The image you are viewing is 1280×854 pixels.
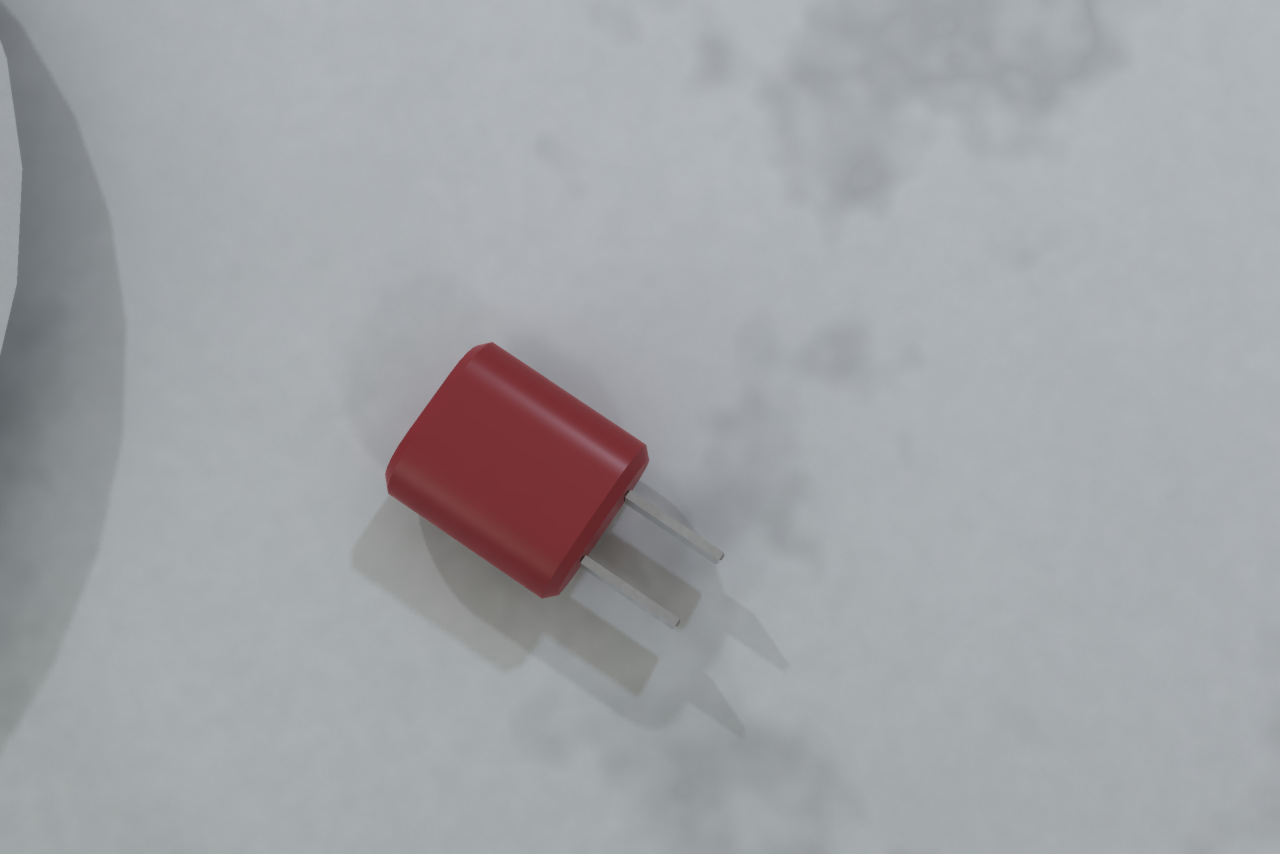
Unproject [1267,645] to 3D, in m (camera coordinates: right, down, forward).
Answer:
(0.105, 0.037, 0.260)

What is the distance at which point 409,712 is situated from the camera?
254 millimetres

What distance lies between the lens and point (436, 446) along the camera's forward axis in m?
0.243

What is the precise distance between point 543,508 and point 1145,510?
0.103 meters

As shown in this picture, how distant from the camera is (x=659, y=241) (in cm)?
27.1

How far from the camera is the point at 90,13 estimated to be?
0.905 ft

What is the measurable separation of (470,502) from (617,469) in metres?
0.023

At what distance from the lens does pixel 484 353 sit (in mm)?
248

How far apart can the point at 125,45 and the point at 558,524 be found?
11.9cm

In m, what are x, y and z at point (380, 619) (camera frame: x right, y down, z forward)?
(-0.043, 0.032, 0.257)

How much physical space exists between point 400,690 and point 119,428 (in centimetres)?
6.5

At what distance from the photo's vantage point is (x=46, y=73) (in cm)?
27.3

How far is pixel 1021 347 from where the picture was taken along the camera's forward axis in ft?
0.883

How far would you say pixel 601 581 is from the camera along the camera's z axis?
0.850 ft

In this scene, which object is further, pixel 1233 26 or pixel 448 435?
pixel 1233 26

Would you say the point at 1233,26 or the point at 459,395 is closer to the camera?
the point at 459,395
